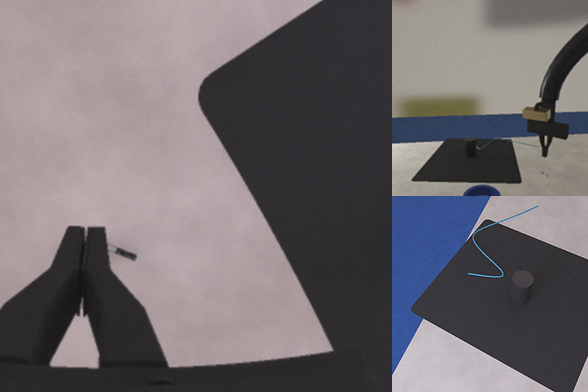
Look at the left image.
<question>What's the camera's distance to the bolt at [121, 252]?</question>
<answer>22.1 centimetres</answer>
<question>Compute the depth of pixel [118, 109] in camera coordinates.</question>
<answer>20.3 centimetres</answer>
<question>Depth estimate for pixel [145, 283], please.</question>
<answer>23.6 centimetres</answer>
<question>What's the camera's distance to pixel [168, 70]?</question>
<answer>20.2 centimetres</answer>
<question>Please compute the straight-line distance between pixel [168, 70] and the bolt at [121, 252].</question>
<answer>9.7 centimetres</answer>
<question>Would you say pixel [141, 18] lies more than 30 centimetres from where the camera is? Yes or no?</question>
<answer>no</answer>
